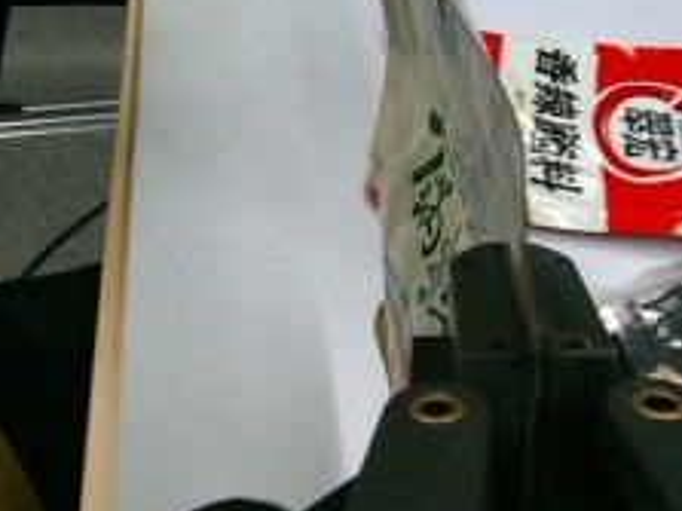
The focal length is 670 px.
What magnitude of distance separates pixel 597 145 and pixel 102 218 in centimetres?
107.3

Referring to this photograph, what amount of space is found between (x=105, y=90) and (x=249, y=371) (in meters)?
1.332

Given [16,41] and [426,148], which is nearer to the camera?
[426,148]

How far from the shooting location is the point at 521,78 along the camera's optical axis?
0.359 metres

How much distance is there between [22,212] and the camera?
4.166 ft

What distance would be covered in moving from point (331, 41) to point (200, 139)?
0.106 m

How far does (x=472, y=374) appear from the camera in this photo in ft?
0.259

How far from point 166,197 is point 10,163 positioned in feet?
3.740

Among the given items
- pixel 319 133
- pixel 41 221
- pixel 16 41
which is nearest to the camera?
pixel 319 133

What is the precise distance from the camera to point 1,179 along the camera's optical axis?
1320 mm

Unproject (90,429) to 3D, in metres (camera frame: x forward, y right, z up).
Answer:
(0.282, -0.098, -0.069)

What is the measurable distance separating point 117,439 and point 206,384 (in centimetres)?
3.6

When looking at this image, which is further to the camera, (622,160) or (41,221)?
(41,221)

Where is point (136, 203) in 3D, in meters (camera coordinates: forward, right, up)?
(0.336, -0.096, 0.025)

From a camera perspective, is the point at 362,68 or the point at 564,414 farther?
the point at 362,68

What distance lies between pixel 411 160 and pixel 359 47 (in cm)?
25.9

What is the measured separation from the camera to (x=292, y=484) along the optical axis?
0.246 m

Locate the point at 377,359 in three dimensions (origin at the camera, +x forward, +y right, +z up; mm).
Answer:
(274, 16, -43)

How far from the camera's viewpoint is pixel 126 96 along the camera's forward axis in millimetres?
400

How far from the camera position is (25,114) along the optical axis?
55.22 inches

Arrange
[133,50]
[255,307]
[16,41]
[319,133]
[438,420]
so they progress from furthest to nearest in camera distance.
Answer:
[16,41]
[133,50]
[319,133]
[255,307]
[438,420]

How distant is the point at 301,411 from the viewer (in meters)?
0.263

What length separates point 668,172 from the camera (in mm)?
312
